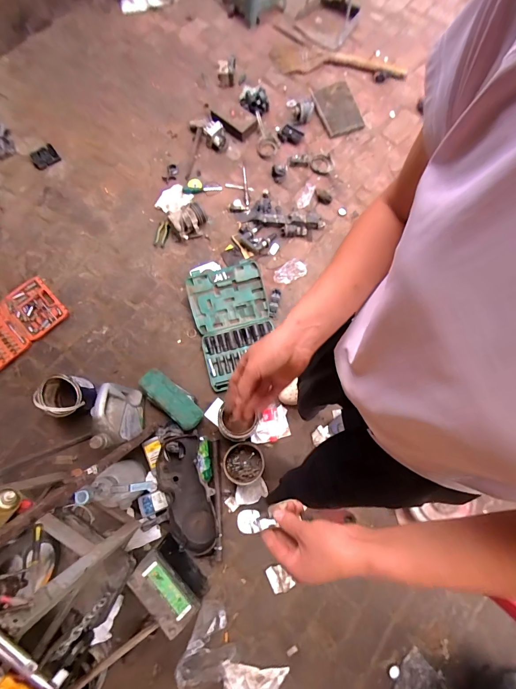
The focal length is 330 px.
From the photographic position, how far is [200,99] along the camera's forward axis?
1.744m

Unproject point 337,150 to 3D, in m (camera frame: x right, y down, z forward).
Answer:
(0.405, -0.991, 1.669)

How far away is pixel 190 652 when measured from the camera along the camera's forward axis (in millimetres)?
1112

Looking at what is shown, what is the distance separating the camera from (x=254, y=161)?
160.4cm

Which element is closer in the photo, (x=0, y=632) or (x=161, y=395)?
(x=0, y=632)

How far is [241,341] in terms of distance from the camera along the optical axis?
137.3cm

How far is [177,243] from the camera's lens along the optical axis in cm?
145.6

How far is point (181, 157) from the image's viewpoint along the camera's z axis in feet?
5.165

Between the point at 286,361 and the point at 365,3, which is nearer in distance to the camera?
the point at 286,361

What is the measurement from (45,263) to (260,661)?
1731 millimetres

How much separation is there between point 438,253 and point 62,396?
1399 millimetres

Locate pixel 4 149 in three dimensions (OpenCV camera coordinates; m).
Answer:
(-1.158, -0.888, 1.491)

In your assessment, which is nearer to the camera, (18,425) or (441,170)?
(441,170)

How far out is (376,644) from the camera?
1.172m

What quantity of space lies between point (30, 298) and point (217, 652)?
1.486 metres

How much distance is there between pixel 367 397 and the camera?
1.247 feet

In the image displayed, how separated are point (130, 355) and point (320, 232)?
102.9 centimetres

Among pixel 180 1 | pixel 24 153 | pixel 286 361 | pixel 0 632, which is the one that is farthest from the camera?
pixel 180 1

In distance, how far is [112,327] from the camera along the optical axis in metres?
1.376

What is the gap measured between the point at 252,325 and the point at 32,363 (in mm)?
892

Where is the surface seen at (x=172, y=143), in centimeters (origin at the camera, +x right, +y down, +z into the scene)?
(-41.8, -98.6, 160.5)

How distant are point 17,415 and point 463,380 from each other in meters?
1.554

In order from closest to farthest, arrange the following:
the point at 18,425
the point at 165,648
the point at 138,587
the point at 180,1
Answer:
1. the point at 138,587
2. the point at 165,648
3. the point at 18,425
4. the point at 180,1
